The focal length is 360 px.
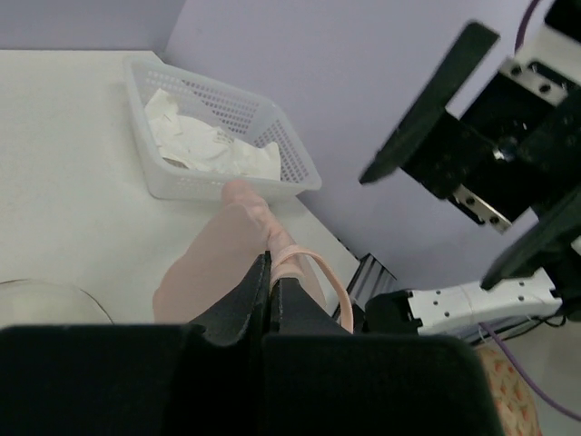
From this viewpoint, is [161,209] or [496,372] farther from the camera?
[496,372]

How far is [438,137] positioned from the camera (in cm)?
24.2

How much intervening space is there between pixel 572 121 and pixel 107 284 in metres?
0.481

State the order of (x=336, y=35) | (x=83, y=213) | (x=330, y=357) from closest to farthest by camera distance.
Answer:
(x=330, y=357) → (x=83, y=213) → (x=336, y=35)

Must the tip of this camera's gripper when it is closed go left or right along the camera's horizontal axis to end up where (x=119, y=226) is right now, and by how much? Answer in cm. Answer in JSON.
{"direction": "left", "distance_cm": 23.6}

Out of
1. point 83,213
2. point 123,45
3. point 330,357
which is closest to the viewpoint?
point 330,357

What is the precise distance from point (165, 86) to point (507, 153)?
59.5 centimetres

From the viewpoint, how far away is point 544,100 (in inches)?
8.47

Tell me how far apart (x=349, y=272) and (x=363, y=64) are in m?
0.427

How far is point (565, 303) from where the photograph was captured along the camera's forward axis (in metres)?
0.464

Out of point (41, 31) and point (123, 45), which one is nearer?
point (41, 31)

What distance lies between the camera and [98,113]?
610mm

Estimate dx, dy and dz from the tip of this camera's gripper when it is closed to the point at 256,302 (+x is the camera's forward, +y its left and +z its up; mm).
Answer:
(-55, 3, -4)

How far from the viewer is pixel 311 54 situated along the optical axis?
0.729 metres

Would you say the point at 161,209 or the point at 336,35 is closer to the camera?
the point at 161,209

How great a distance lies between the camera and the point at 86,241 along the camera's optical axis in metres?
0.462

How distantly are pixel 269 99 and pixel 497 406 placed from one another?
81.4 cm

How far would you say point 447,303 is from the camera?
503mm

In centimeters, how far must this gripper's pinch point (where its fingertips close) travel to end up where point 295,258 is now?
1.2

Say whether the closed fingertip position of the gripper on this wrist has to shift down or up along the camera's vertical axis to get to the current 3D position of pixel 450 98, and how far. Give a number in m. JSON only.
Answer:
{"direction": "up", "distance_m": 0.090}

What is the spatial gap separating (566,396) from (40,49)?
132.4cm

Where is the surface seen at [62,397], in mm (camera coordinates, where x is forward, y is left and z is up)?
(30, 19, -15)

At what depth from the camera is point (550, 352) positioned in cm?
84.8

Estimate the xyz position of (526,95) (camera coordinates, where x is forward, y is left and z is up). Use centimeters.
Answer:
(22.1, -14.9, 7.8)

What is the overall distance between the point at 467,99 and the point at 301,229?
0.396 m

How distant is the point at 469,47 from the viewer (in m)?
0.209

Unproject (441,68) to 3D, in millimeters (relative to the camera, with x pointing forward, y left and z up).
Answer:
(213, -92, 92)
